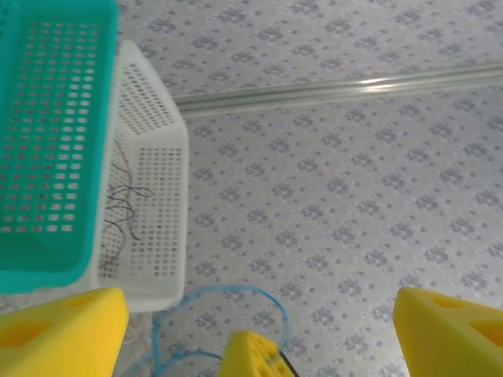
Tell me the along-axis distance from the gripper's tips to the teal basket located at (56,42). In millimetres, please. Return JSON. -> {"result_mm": 318}
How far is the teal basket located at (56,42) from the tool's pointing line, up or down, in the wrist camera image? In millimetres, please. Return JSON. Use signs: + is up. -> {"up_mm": 72}
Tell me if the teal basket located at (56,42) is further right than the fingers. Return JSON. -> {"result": false}
